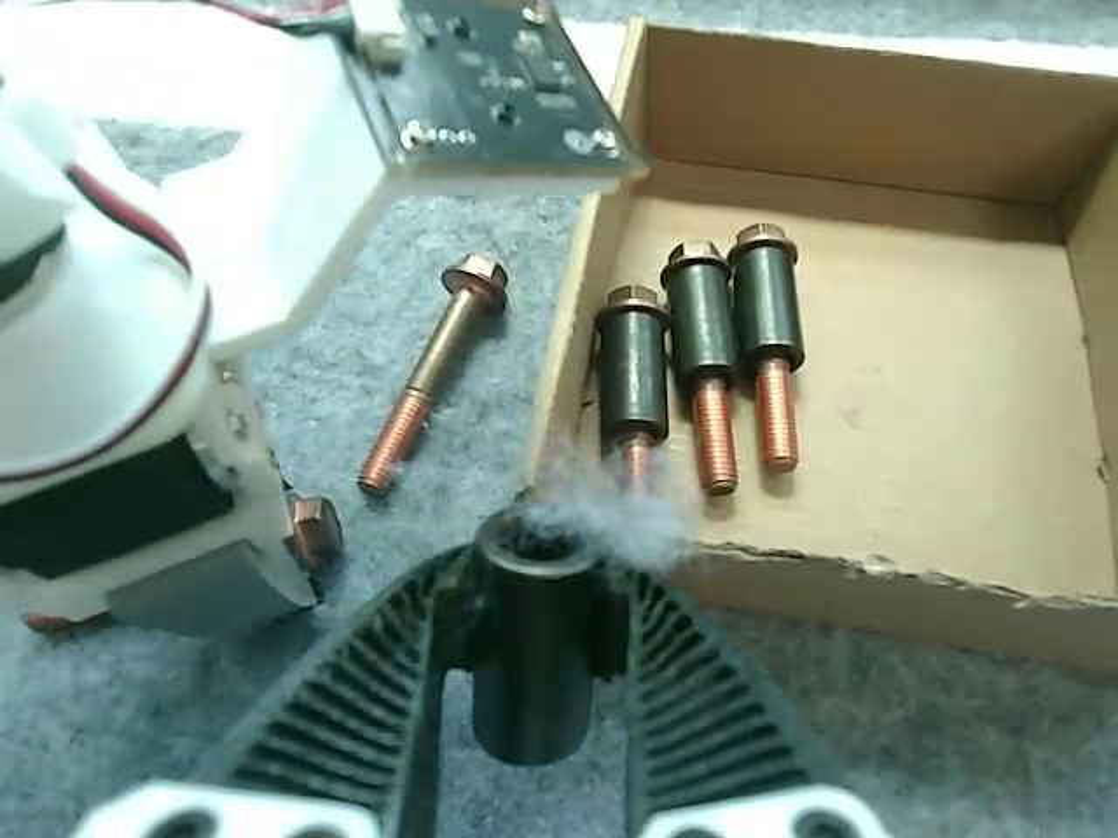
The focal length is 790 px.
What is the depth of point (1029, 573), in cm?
19.7
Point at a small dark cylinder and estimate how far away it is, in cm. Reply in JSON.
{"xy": [533, 671], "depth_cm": 11.6}
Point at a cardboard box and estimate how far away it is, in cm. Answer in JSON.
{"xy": [940, 191], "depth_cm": 25.9}
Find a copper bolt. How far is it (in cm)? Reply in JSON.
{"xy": [476, 280], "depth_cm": 22.4}
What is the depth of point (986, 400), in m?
0.221
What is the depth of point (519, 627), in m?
0.113
